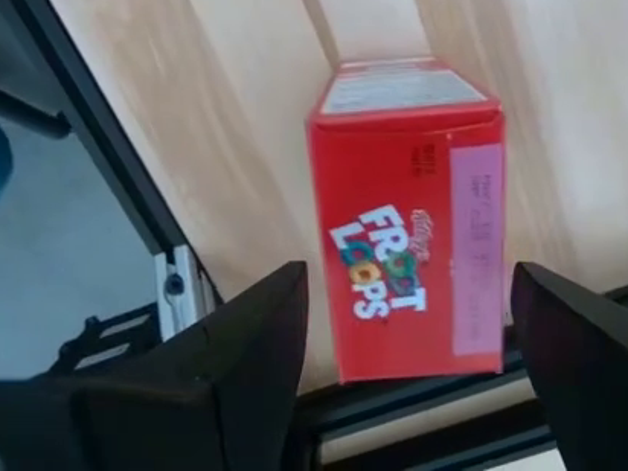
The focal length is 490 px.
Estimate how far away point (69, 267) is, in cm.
114.4
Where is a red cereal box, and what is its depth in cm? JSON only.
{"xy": [406, 220], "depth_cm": 11.1}
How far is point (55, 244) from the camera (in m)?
1.12
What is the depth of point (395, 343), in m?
0.12
